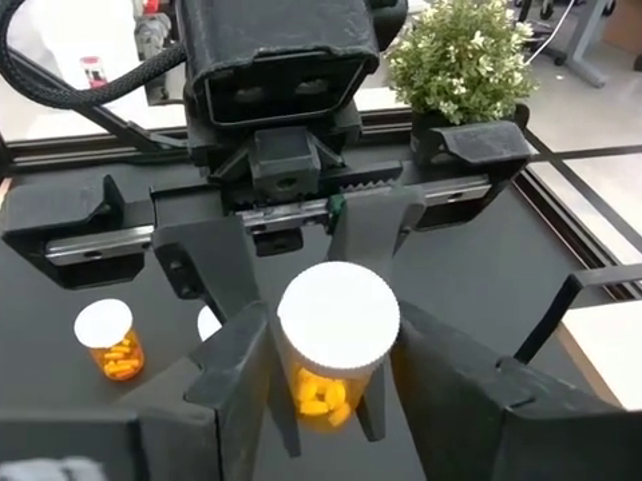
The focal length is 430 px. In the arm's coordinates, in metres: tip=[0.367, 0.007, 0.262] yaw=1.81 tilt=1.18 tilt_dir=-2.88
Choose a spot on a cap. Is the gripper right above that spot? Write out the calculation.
Cap: at (337, 314)
Going straight down, the gripper lands at: (327, 316)
Offset right in the picture ≈ 0.001 m
Offset up in the picture ≈ -0.008 m
Picture right, in the arm's axes = (cos(yaw), sin(yaw)) = (cos(1.81), sin(1.81)) = (-0.237, 0.972)
Picture up, in the arm's axes = (-sin(yaw), cos(yaw)) = (-0.972, -0.237)
Move = offset right × picture right + offset up × picture up = 0.001 × (-0.237, 0.972) + (-0.008) × (-0.972, -0.237) = (0.008, 0.003) m
Target = tip + move = (0.367, 0.007) + (0.008, 0.003) = (0.375, 0.010) m
Length of the move = √(0.008² + 0.003²) = 0.009 m
Lined up (within 0.02 m)? 0.009 < 0.02, so yes
